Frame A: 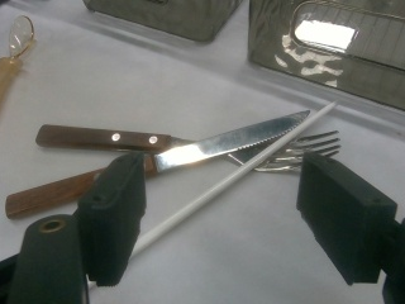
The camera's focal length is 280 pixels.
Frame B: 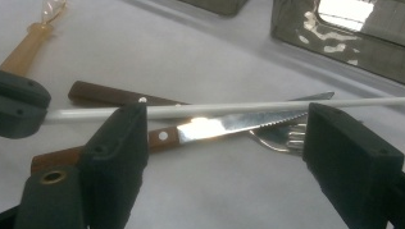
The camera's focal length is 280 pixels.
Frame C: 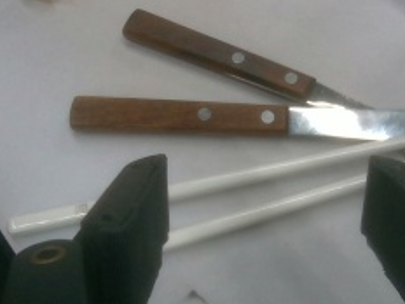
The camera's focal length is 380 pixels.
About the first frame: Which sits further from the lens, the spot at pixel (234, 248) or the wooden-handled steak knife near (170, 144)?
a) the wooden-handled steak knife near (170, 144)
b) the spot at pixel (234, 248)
a)
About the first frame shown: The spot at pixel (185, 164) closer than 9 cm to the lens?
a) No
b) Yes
a)
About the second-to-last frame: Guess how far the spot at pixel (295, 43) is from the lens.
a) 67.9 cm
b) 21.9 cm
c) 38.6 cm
b)
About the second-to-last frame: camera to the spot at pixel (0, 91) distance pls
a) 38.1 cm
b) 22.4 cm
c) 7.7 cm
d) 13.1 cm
d)
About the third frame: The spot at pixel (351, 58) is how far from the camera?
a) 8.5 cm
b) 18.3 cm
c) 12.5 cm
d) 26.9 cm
b)
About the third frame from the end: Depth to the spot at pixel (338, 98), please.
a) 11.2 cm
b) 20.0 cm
b)
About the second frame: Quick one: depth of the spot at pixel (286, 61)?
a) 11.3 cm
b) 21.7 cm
b)
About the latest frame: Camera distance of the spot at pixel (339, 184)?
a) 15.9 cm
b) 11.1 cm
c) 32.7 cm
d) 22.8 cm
a)
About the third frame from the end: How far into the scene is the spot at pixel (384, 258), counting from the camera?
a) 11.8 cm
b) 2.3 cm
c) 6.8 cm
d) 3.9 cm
c)
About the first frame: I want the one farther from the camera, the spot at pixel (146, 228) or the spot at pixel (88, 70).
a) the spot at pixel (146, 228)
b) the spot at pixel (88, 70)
b)
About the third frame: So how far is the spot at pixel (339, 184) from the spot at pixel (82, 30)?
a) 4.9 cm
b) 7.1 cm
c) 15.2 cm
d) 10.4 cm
c)
